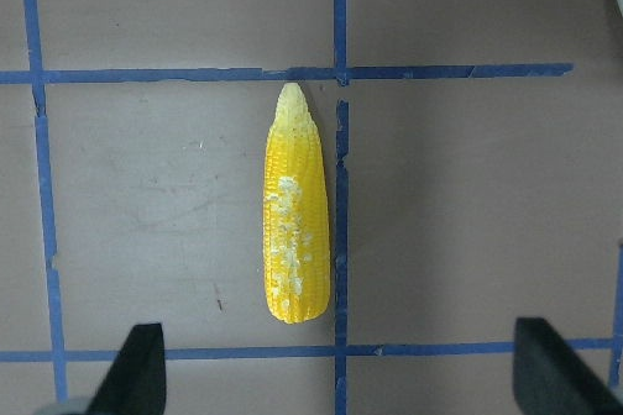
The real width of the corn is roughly 46 mm.
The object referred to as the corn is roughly 174 mm long.
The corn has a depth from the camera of 409 mm.
